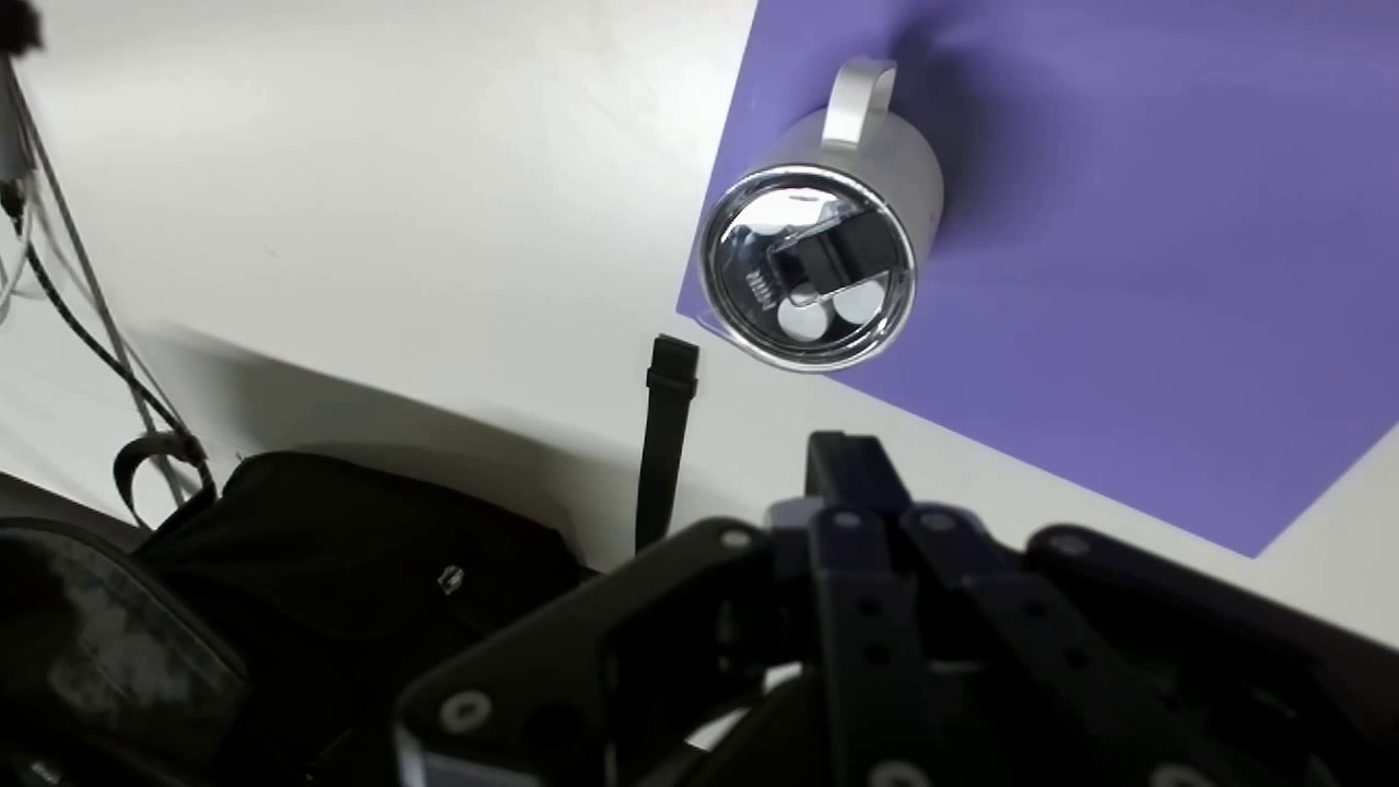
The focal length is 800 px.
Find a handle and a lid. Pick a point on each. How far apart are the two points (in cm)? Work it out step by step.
Handle: pixel (861, 91), depth ≈ 28.6 cm
Lid: pixel (809, 277), depth ≈ 31.3 cm
Difference in the image plane ≈ 6.4 cm
Depth difference = 31.3 − 28.6 = 2.7 cm
Straight-line distance = √(difference in the image plane² + depth difference²) = √(6.4² + 2.7²) = 6.9 cm
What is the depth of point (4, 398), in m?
0.781
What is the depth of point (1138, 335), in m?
0.377
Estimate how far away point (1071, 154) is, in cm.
34.7
